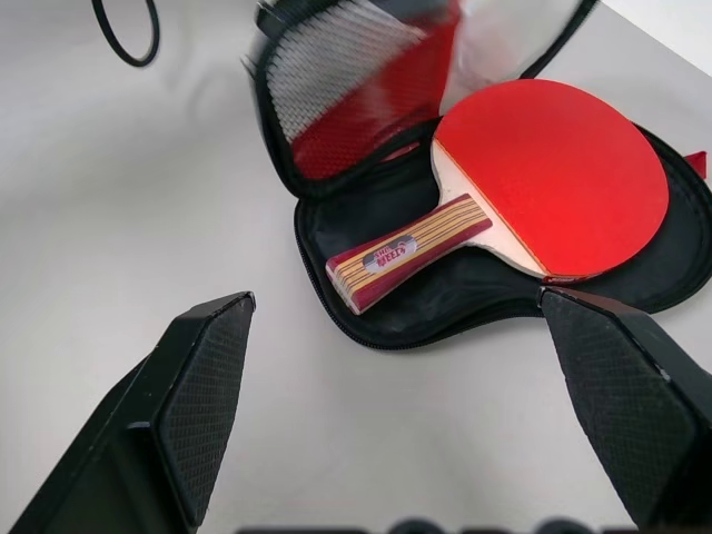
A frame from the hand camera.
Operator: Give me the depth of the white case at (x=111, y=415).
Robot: I'd need a view that shows the white case, and this one doesn't.
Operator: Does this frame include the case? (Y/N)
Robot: Y.
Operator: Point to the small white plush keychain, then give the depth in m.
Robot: I can't spot any small white plush keychain.
